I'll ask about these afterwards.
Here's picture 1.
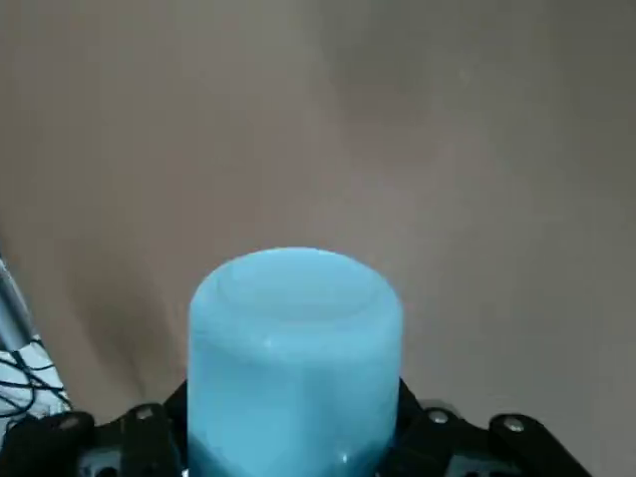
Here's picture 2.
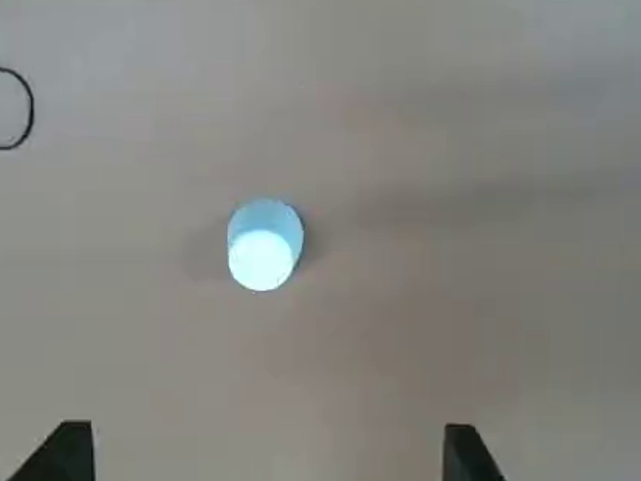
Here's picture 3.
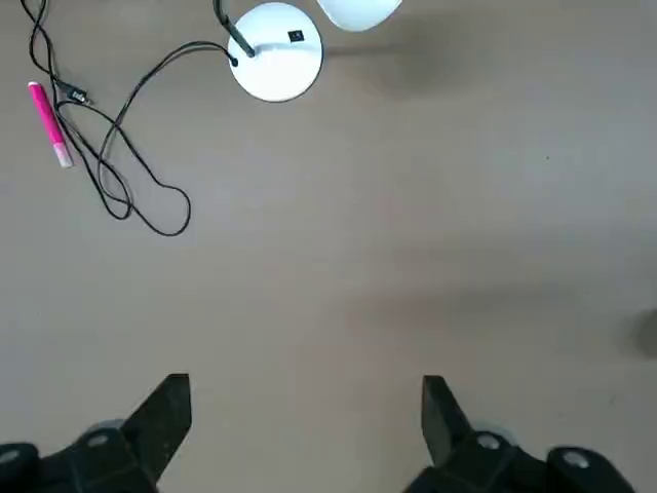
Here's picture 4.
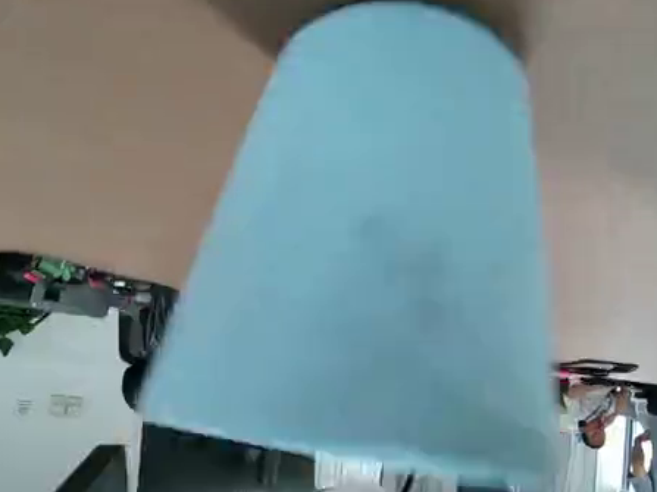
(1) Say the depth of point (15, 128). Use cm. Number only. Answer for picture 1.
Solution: 38.4
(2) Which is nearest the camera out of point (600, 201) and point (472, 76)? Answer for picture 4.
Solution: point (472, 76)
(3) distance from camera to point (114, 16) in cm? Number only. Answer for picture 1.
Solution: 32.4
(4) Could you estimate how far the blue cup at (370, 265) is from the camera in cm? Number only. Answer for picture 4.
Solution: 8.3
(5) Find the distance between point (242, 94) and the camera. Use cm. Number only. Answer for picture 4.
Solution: 15.6
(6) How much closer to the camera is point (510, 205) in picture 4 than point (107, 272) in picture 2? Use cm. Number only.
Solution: 51.6
